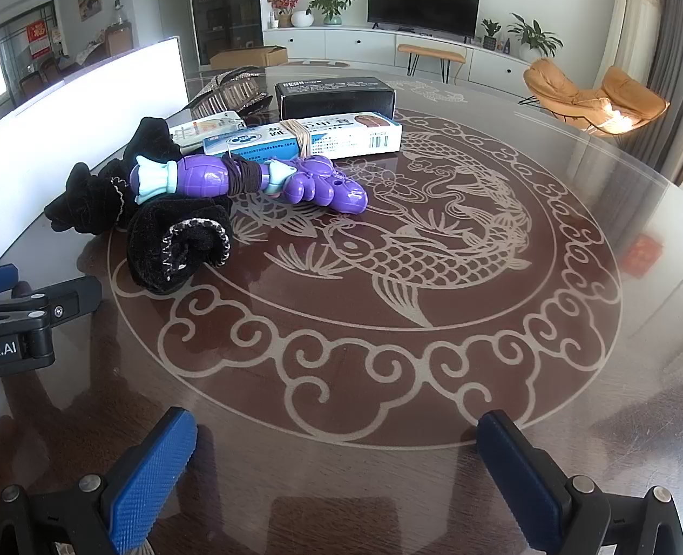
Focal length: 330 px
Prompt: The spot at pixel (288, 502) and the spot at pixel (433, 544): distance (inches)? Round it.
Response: 2 in.

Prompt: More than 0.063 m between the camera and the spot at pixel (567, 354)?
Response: Yes.

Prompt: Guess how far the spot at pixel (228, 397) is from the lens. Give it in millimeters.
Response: 117 mm.

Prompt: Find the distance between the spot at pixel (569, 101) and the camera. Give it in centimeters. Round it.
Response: 128 cm.

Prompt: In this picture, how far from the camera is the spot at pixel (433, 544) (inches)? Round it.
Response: 3 in.

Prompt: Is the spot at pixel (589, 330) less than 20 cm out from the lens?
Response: Yes.

